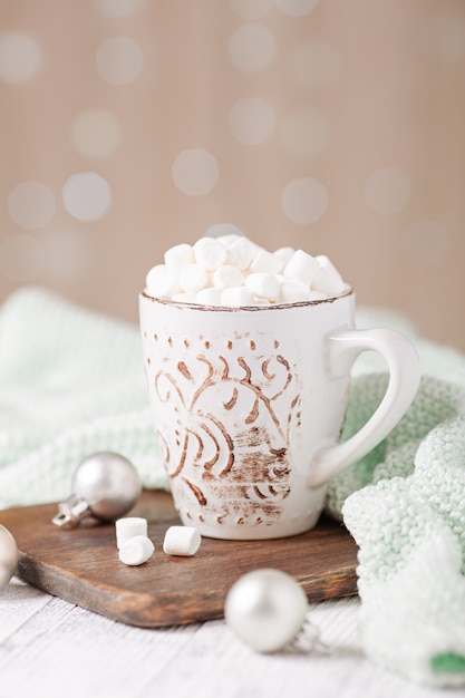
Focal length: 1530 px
distance from camera to the mug handle at (388, 405):
64.6 centimeters.
the pile of marshmallow in mug at (241, 273) z distance from camera:
65.5 centimeters.
shallower of point (299, 476) and point (76, 379):
Point (299, 476).
range to the mug rim at (253, 309):
63.3 centimeters.
